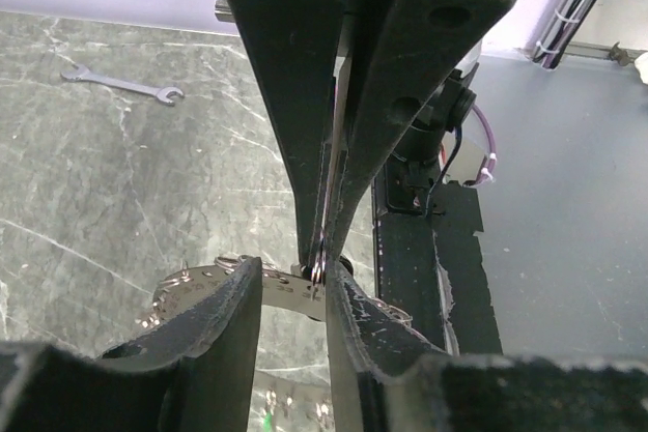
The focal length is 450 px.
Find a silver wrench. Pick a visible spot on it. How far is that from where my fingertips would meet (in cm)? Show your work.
Where the fingertips would meet: at (293, 267), depth ≈ 14.9 cm
Silver wrench: at (122, 85), depth ≈ 60.7 cm
Forward = object depth − fingertip depth = 60.7 − 14.9 = 45.8 cm
Right of the fingertips ≈ -25.2 cm
Down from the fingertips ≈ -19.4 cm
Straight-line distance = √(forward² + right² + down²) = √(45.8² + (-25.2)² + (-19.4)²) = 55.8 cm
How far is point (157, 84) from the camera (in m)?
0.617
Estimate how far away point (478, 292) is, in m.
0.460
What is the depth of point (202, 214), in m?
0.492
